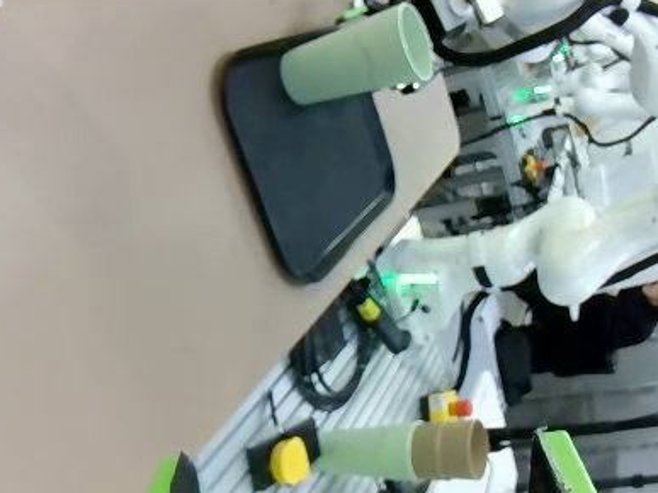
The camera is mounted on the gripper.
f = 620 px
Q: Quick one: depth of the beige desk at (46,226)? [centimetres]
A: 40.6 cm
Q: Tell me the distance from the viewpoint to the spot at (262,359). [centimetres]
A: 59.5 cm
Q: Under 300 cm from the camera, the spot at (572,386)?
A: No
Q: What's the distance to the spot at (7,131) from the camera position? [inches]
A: 15.1 in
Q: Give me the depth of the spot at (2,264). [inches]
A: 14.6 in
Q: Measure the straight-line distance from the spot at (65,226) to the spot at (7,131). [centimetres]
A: 8.1 cm
